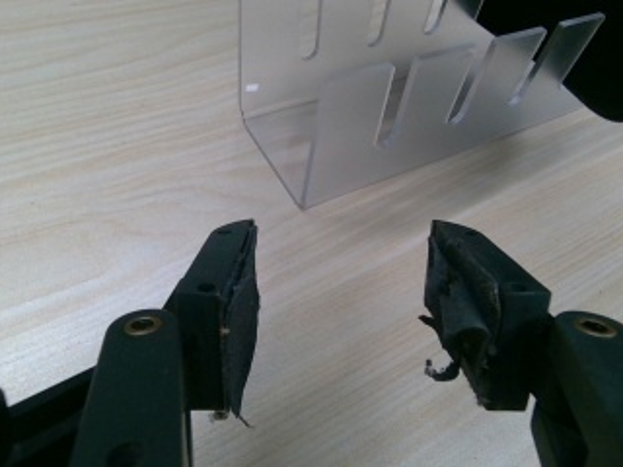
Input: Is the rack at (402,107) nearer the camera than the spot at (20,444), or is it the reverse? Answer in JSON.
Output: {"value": "spot at (20,444)"}
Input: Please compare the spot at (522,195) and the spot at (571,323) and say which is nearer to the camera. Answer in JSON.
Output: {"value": "spot at (571,323)"}
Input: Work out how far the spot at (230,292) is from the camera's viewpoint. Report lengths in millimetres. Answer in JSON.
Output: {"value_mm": 79}
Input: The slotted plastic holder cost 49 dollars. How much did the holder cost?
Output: The holder cost 49 dollars.
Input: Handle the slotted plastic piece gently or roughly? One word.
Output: Gently
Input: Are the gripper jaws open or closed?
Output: Open, holding nothing
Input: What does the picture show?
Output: A black two-jaw gripper with worn, peeling pads is over a light wood-grain surface, near a clear plastic holder with slots and a black object at the upper right.
